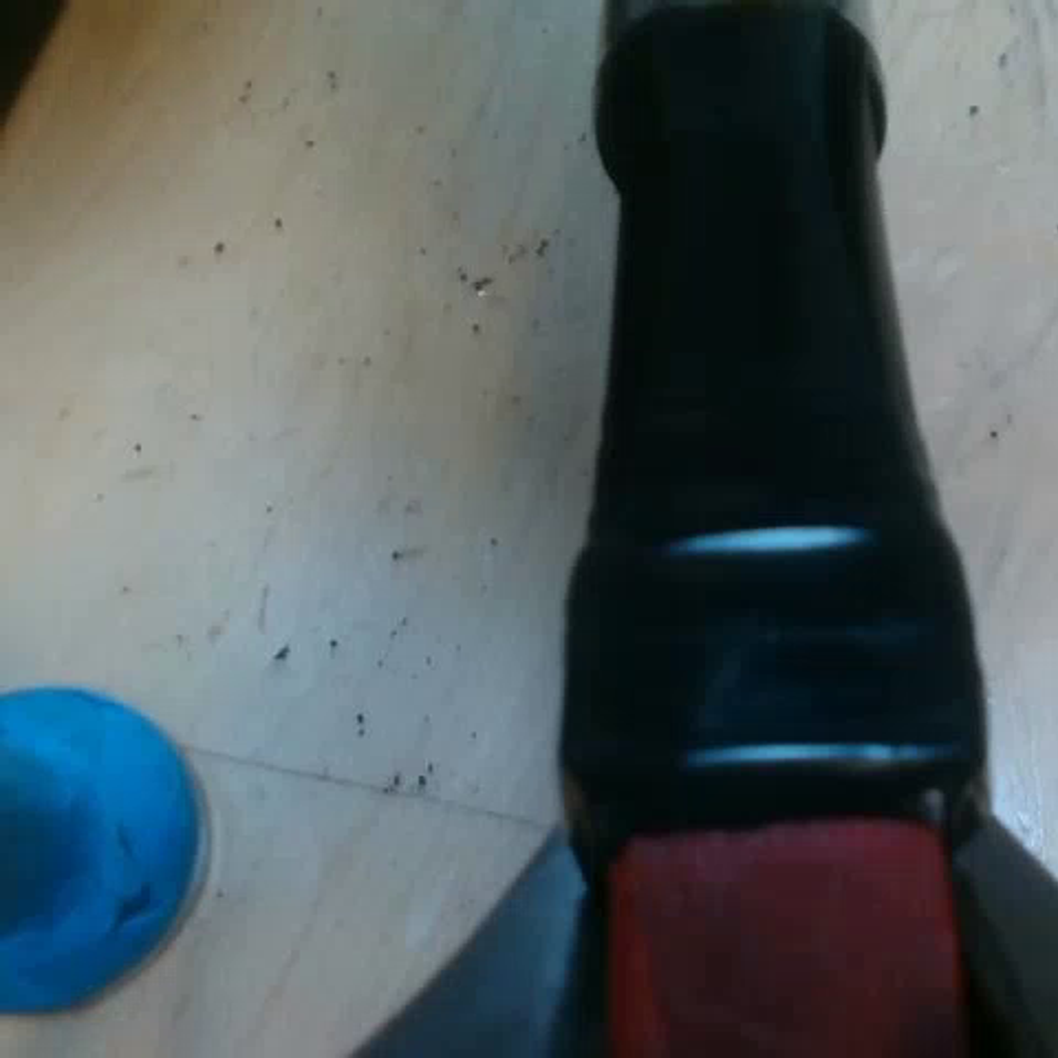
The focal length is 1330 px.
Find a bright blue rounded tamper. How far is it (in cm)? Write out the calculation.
Location: (100, 803)
Endpoints: (101, 697), (101, 990)
Span in pixels = 990 - 697 = 293 px
Actual span ~ 4.5 cm
Distance from the camera = focal length * actual span / span in pixels = 1330 * 4.5 / 293 = 20.4 cm
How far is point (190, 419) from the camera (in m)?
0.242
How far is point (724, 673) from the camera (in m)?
0.083
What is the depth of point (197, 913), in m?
0.215
